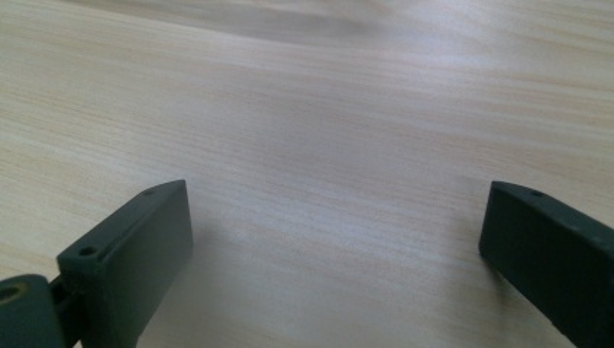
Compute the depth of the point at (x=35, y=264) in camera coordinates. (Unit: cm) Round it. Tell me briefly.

Depth: 10 centimetres.

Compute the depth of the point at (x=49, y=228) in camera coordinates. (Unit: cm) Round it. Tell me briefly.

Depth: 11 centimetres.

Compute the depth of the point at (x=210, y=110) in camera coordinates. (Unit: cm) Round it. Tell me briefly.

Depth: 13 centimetres.

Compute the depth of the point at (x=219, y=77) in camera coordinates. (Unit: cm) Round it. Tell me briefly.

Depth: 14 centimetres.

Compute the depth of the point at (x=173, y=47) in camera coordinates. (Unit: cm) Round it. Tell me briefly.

Depth: 15 centimetres.

